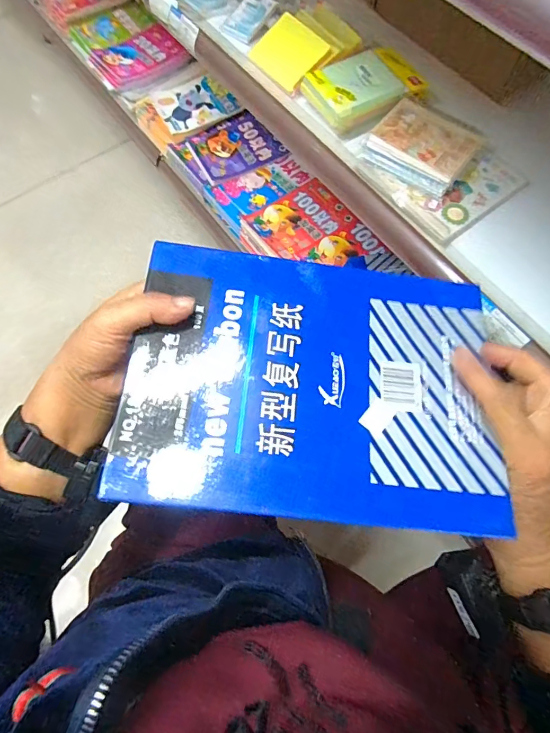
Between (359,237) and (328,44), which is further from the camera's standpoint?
(359,237)

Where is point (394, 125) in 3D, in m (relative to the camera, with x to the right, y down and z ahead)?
(0.146, -0.295, 0.497)

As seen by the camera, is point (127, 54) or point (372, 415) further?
point (127, 54)

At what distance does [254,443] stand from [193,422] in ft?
0.139

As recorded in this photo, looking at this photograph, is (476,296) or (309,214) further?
(309,214)

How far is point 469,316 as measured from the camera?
310mm

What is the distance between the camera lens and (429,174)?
47.7 centimetres

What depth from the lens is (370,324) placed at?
1.000ft

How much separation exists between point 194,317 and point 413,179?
352 millimetres

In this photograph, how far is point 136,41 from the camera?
1065mm

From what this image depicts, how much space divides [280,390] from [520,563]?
200mm

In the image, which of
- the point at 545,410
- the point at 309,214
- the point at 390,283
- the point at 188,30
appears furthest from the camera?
the point at 309,214

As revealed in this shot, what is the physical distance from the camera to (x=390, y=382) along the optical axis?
0.288m

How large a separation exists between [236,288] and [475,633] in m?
0.319

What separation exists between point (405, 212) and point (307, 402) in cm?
33.0

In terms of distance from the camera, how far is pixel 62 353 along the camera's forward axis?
30.0 centimetres

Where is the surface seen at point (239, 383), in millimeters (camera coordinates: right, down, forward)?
(-25, 12, 281)

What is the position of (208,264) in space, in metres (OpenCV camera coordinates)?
(-0.050, -0.077, 0.307)

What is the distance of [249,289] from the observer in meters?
0.306

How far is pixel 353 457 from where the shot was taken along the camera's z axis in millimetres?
265

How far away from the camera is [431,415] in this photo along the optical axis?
27.9 cm

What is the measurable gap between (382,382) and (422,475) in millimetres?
67

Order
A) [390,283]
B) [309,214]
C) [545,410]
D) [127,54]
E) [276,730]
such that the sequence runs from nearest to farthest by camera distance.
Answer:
[276,730] → [545,410] → [390,283] → [309,214] → [127,54]
